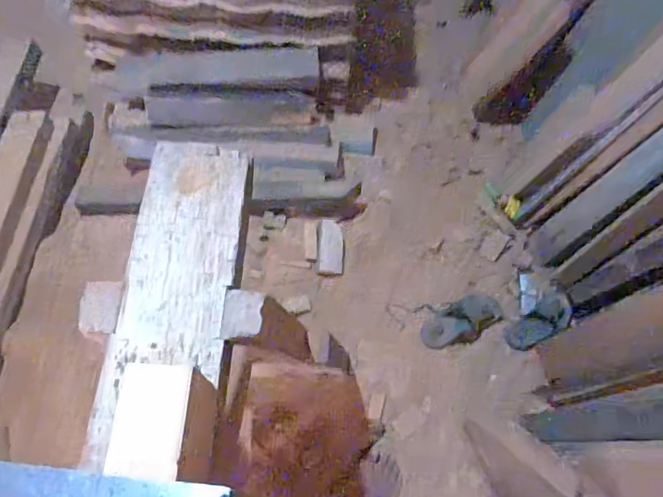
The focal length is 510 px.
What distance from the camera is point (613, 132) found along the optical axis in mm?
1379

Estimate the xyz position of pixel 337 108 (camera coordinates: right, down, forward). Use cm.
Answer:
(2.2, -47.9, 173.6)

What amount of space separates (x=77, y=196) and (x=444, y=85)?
4.507ft

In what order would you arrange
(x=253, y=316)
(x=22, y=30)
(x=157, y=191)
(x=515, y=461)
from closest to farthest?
(x=253, y=316) < (x=157, y=191) < (x=515, y=461) < (x=22, y=30)

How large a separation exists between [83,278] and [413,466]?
1294mm

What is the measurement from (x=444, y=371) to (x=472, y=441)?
0.21 metres

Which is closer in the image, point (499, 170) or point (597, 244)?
point (597, 244)

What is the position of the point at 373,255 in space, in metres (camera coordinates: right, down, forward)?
(0.140, 0.023, 1.688)

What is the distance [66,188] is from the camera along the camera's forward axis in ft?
5.88

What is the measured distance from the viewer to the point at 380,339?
1645 mm

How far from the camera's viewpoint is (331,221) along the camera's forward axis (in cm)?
165.8

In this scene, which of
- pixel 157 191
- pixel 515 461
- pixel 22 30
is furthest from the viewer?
pixel 22 30

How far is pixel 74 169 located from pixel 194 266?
1.35 meters

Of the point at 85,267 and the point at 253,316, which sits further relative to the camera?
the point at 85,267

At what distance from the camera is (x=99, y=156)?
1861 millimetres

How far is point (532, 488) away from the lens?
4.125ft

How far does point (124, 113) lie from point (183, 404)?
141.2cm

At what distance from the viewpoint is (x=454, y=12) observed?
1.80 metres

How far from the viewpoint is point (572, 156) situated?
151.7cm

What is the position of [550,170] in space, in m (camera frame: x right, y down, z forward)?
(0.689, -0.247, 1.597)

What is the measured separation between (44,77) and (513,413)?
6.165 ft

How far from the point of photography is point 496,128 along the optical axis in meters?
1.78

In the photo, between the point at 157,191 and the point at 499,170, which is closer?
the point at 157,191
